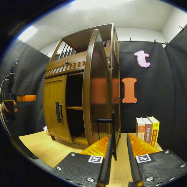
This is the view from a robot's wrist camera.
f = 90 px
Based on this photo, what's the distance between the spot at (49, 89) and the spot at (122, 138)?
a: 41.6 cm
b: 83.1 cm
b
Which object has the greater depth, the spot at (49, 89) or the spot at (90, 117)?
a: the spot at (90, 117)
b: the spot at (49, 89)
b
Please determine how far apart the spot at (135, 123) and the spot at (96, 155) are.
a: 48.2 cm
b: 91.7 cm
b
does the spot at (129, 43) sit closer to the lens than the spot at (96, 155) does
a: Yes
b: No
b
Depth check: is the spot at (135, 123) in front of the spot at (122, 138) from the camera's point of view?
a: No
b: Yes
a
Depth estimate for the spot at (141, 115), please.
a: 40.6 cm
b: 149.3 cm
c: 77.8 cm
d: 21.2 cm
c
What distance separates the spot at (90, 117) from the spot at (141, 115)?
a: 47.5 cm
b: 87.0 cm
b
